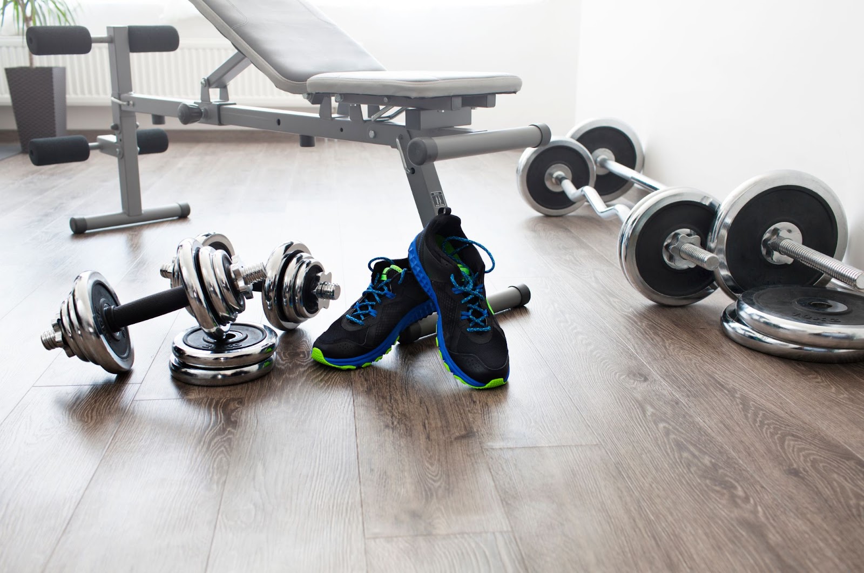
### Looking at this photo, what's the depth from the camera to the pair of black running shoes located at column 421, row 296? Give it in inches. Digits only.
72.3

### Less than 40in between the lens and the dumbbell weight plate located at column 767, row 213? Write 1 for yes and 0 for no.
0

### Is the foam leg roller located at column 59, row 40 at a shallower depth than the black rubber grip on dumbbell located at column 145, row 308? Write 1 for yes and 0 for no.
0

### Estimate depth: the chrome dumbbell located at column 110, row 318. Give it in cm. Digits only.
170.1

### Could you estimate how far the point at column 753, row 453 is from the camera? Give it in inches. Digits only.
61.0

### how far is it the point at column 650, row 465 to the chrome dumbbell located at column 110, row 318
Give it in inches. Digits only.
31.8

